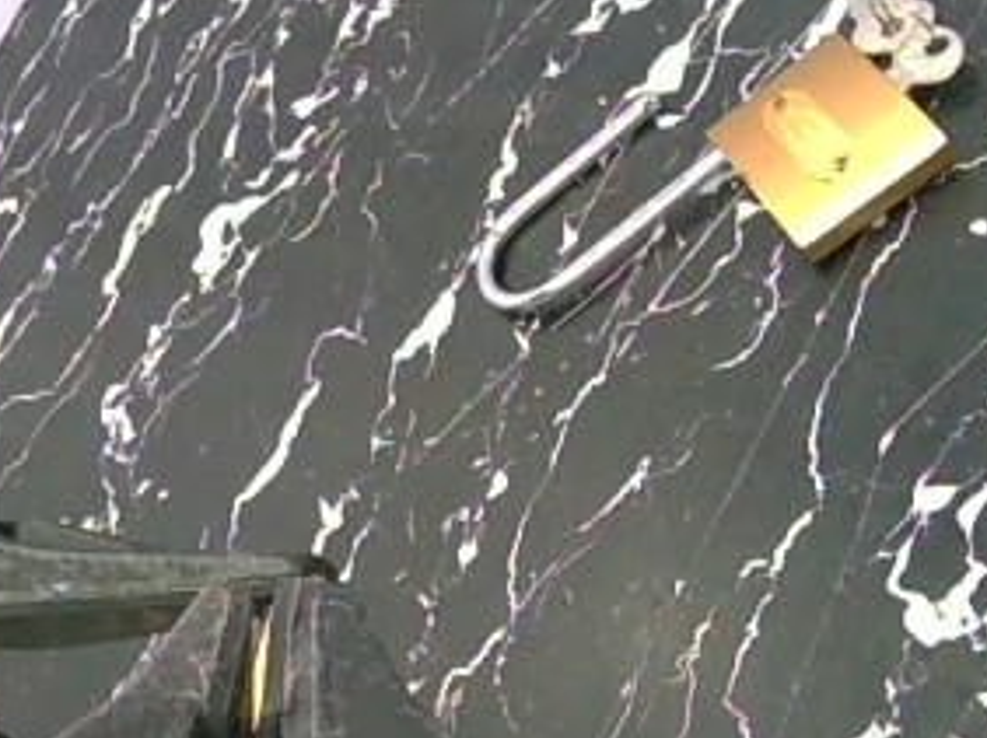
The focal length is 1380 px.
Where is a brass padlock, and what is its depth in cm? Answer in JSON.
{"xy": [834, 141], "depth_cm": 36.4}
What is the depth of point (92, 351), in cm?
56.1
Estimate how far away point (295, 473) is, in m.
0.46
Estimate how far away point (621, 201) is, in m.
0.42
